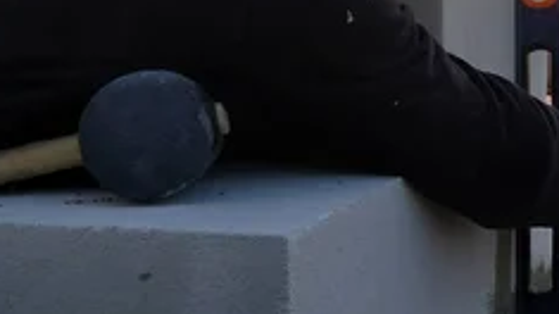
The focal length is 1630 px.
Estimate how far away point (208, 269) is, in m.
1.096
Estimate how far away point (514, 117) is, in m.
1.449
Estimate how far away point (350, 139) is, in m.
1.363
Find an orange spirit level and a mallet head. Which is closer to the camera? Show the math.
Orange spirit level: at (538, 241), depth ~ 199.7 cm
Mallet head: at (151, 134), depth ~ 121.0 cm
Comparison: 121.0 < 199.7
Answer: mallet head
